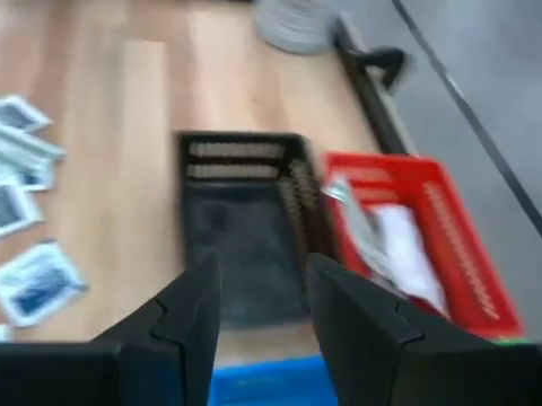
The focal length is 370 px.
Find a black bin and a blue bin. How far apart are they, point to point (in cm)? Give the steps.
Black bin: pixel (255, 220), depth ≈ 32.1 cm
Blue bin: pixel (288, 382), depth ≈ 22.9 cm
Gap across the image ≈ 9.9 cm
Depth gap = 32.1 - 22.9 = 9.2 cm
Straight-line distance = √(gap across the image² + depth gap²) = √(9.9² + 9.2²) = 13.5 cm
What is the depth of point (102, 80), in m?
0.380
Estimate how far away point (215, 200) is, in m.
0.325
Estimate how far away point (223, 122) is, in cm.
38.0
